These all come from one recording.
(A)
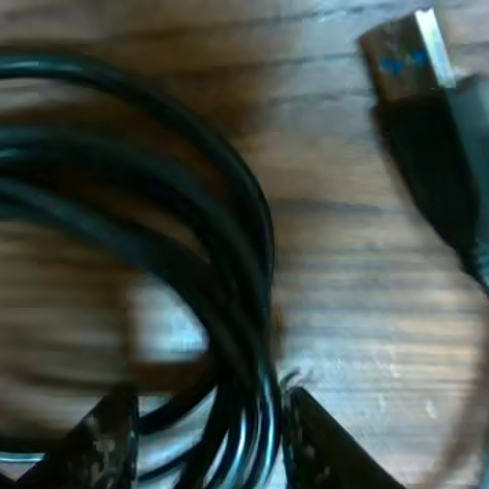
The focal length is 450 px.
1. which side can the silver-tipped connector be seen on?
Right.
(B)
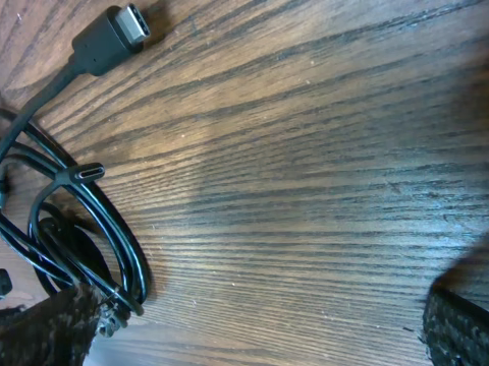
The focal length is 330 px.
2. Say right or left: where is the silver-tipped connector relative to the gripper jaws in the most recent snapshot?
Left.
